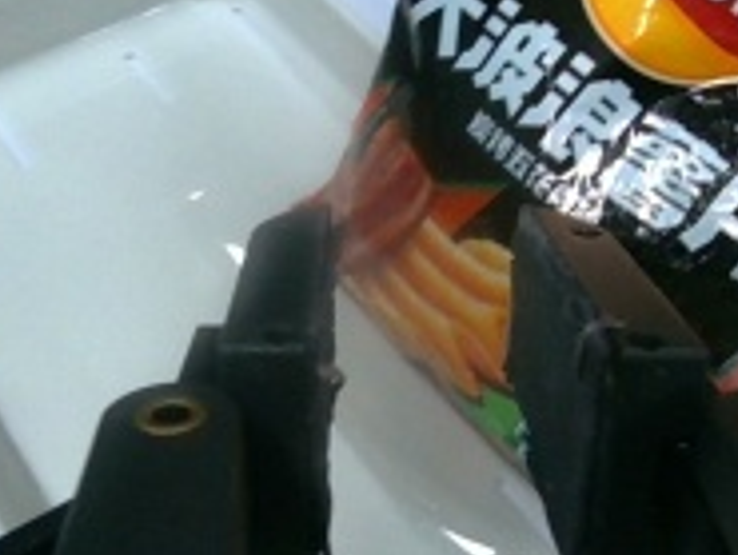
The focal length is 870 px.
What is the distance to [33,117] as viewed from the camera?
1.125 ft

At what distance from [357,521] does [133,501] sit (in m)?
0.22

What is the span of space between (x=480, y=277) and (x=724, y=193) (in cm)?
6.2

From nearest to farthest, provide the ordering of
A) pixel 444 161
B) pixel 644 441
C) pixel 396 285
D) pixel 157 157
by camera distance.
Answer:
1. pixel 644 441
2. pixel 444 161
3. pixel 396 285
4. pixel 157 157

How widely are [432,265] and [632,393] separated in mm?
161

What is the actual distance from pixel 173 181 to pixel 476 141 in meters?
0.15

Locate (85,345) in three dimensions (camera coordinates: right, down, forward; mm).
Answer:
(-97, 23, 293)

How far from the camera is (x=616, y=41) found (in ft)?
0.67

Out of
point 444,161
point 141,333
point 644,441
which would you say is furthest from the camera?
point 141,333

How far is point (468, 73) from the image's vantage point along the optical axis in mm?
217

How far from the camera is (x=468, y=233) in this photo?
22.6 centimetres

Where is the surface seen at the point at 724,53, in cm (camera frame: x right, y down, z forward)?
(8.2, -5.2, 20.0)

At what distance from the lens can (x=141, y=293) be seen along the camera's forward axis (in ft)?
1.00

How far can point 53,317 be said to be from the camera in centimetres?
29.8

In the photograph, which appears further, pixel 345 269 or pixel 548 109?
pixel 345 269

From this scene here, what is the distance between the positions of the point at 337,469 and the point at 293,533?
0.664ft

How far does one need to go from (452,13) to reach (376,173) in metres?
0.05

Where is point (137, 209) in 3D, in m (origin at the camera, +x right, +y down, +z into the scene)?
(-0.088, -0.026, 0.325)

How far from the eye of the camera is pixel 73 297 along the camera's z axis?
0.30 metres

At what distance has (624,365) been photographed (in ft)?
0.25

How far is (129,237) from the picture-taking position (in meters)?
0.32

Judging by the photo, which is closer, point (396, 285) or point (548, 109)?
point (548, 109)

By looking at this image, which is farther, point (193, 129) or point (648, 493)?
point (193, 129)
